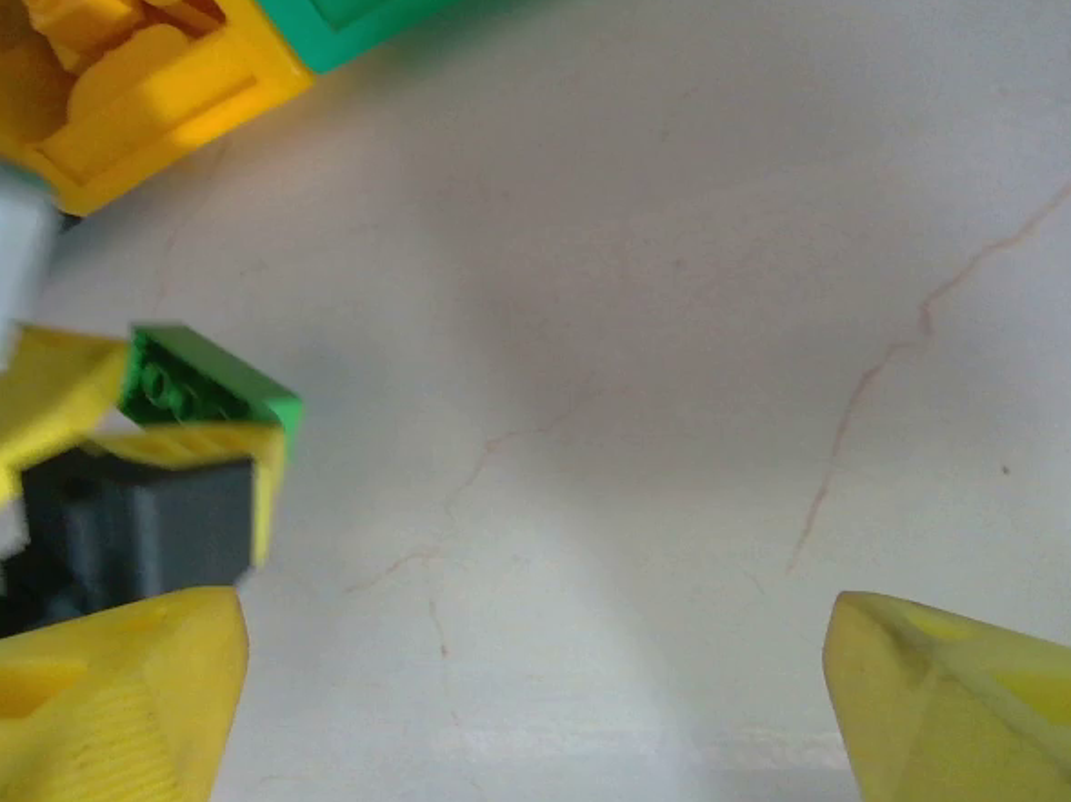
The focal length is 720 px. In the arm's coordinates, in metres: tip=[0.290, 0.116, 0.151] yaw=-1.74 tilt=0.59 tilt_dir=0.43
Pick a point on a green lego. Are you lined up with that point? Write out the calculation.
Green lego: at (186, 379)
Spot straight below the gripper: (691, 484)
Gap right in the picture ~ -0.151 m
Gap up in the picture ~ 0.032 m
Picture right, in the arm's axes = (cos(yaw), sin(yaw)) = (cos(-1.74), sin(-1.74)) = (-0.168, -0.986)
Picture up, in the arm's axes = (-sin(yaw), cos(yaw)) = (0.986, -0.168)
Move = gap right * picture right + gap up * picture up = -0.151 * (-0.168, -0.986) + 0.032 * (0.986, -0.168) = (0.057, 0.144) m
New position = tip + move = (0.290, 0.116) + (0.057, 0.144) = (0.347, 0.260) m
Distance to move = sqrt(0.057**2 + 0.144**2) = 0.155 m
Lined up (within 0.02 m)? 0.155 >= 0.02, so no
